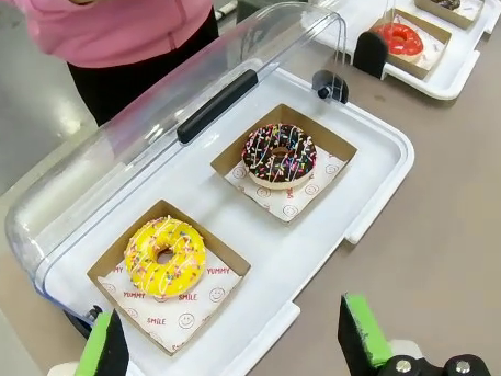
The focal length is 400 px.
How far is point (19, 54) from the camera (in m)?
2.323
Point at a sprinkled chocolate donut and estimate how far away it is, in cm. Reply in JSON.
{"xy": [280, 152], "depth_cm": 48.7}
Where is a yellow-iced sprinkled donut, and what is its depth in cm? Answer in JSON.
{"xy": [162, 281], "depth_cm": 42.1}
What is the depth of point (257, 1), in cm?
160.0
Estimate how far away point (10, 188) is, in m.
1.699
